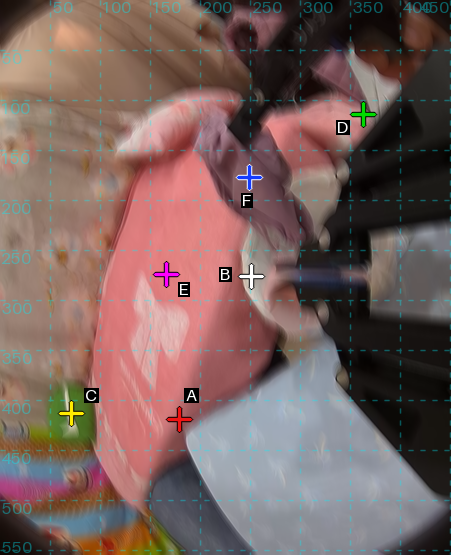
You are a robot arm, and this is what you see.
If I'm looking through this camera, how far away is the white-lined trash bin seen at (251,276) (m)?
0.347 m
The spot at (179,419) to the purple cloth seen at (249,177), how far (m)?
0.475 m
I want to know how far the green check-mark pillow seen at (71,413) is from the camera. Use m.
0.675 m
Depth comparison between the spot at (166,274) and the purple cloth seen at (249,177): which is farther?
the spot at (166,274)
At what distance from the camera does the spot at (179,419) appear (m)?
0.381 m
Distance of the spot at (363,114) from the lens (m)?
0.399 m
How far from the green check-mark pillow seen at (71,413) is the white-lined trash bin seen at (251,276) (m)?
1.127 m
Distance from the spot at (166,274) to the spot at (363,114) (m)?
0.720 m
